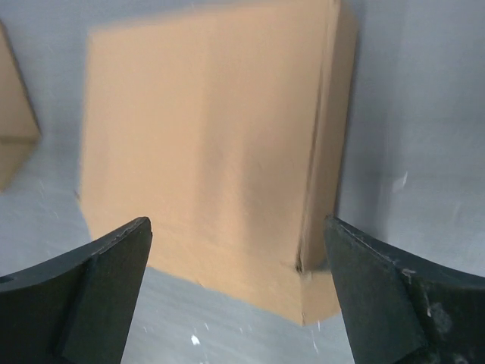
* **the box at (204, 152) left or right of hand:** left
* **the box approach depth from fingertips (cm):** 9.5
